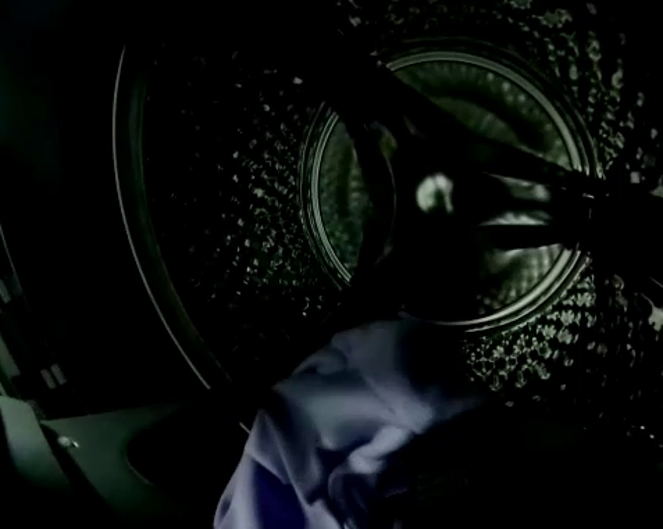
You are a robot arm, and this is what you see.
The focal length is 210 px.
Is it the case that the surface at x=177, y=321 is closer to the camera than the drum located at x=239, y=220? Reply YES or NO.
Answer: YES
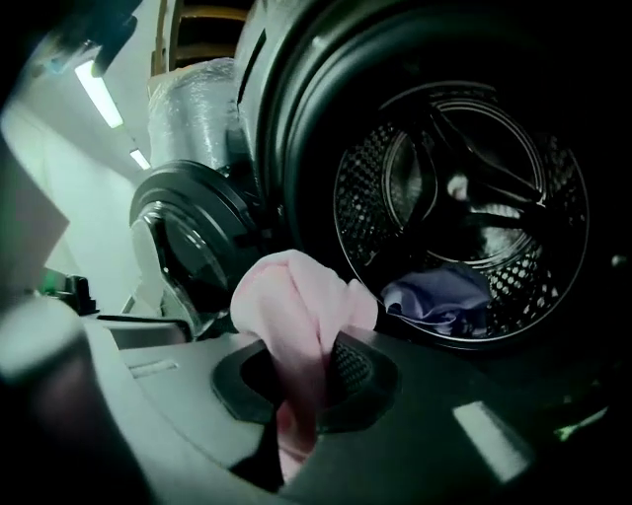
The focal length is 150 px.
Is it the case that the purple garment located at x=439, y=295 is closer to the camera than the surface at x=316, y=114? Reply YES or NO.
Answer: NO
